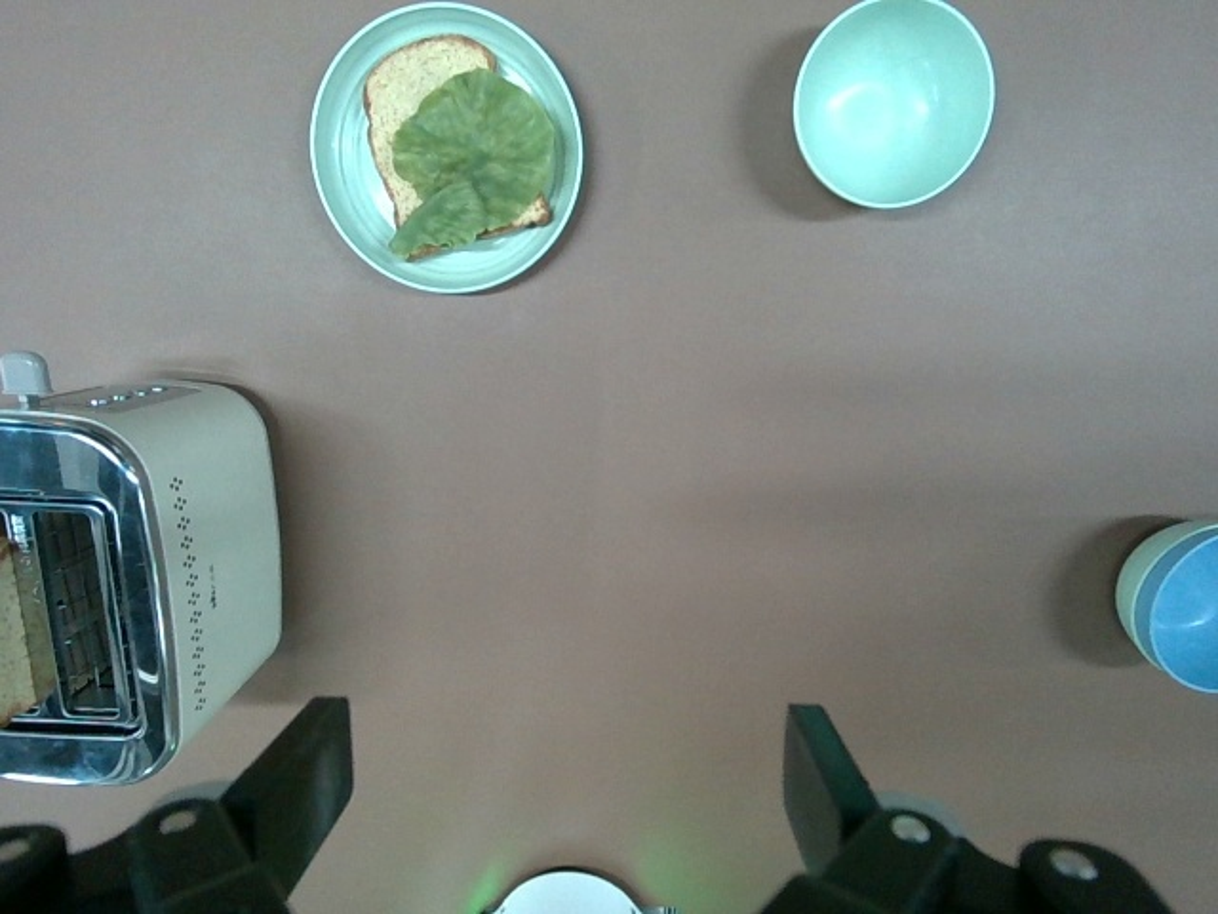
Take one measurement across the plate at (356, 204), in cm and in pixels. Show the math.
Actual size ≈ 19.8 cm
Edge pixels: (311, 147), (581, 147)
Size in the image = 581 − 311 = 270 px
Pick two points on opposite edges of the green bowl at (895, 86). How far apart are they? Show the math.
Actual size ≈ 13.4 cm
Edge pixels: (794, 103), (992, 103)
Size in the image = 992 − 794 = 198 px
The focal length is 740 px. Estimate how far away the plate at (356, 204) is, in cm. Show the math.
Distance = focal length × actual size ÷ size in the image = 740 × 19.8 ÷ 270 = 54.3 cm
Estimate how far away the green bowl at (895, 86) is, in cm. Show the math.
Distance = focal length × actual size ÷ size in the image = 740 × 13.4 ÷ 198 = 50.1 cm
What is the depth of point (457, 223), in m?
0.528
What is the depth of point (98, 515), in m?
0.440
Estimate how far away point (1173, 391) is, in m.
0.589
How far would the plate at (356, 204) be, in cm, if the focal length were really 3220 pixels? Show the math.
Distance = focal length × actual size ÷ size in the image = 3220 × 19.8 ÷ 270 = 236.1 cm
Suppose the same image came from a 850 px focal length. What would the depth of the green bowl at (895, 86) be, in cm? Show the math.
Distance = focal length × actual size ÷ size in the image = 850 × 13.4 ÷ 198 = 57.5 cm
